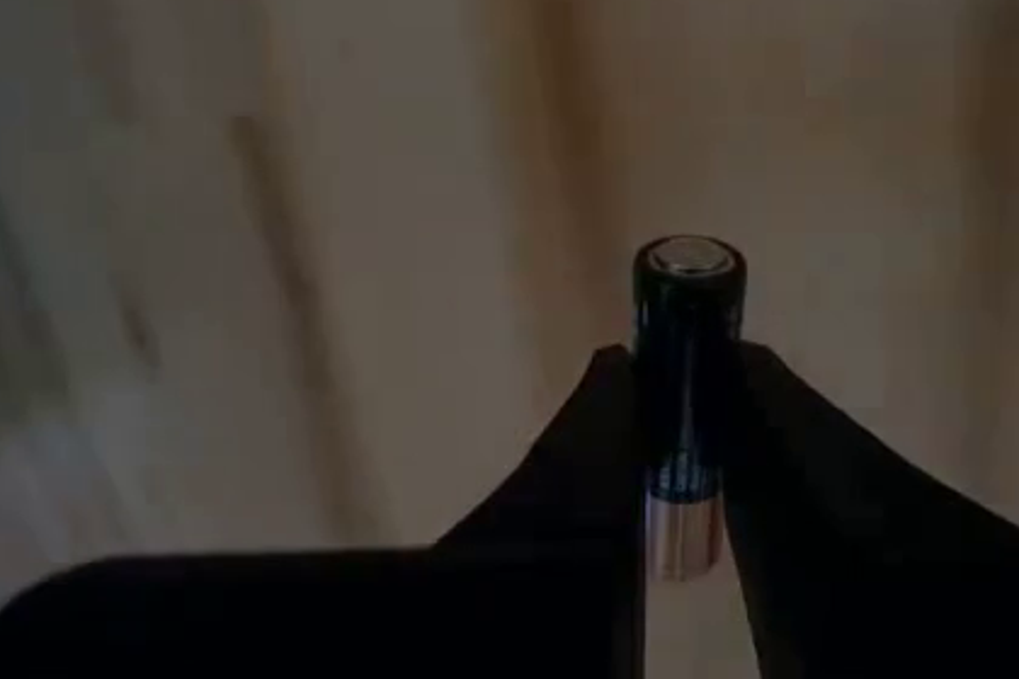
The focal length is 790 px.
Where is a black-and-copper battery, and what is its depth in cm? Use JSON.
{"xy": [690, 267], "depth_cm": 9.6}
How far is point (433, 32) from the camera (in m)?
0.148
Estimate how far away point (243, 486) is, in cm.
18.8
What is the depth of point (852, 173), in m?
0.151
